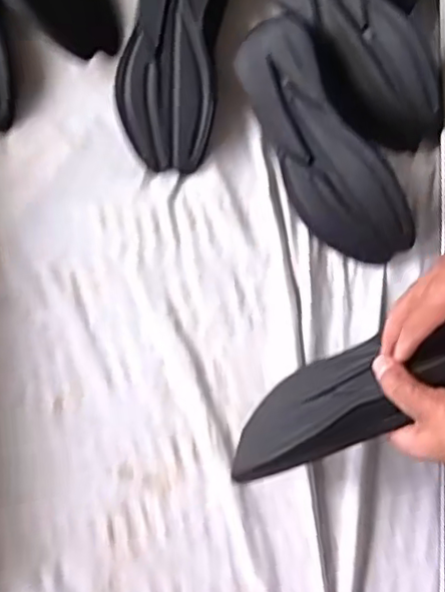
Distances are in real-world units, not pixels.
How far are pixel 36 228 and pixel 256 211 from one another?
0.819ft

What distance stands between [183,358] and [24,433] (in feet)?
0.598

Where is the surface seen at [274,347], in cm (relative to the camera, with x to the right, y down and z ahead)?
(5.8, 5.4, 68.7)

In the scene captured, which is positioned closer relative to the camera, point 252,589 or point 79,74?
point 252,589

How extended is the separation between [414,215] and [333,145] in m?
0.121

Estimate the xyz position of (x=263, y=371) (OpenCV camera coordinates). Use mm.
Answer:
(46, 80, 684)

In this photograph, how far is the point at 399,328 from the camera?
0.490 meters

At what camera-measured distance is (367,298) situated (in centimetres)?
66.0

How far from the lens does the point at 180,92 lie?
69.2cm

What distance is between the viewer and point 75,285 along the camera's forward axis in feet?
2.337

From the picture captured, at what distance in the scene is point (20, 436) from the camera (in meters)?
0.705

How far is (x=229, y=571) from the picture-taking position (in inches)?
25.77

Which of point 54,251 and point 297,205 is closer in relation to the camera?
point 297,205

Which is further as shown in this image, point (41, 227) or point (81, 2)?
point (81, 2)

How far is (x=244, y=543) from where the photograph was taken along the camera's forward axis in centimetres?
65.4

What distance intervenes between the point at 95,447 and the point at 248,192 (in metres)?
0.313

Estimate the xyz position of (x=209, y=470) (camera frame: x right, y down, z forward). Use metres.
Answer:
(-0.010, 0.177, 0.668)

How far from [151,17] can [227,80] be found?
104mm

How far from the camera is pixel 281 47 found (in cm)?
64.9

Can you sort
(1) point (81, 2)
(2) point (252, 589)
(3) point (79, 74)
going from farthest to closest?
(1) point (81, 2) > (3) point (79, 74) > (2) point (252, 589)

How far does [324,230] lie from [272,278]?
0.081 m

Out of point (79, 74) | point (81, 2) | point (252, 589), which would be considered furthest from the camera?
point (81, 2)

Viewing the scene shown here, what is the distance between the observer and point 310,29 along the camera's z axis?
657 mm
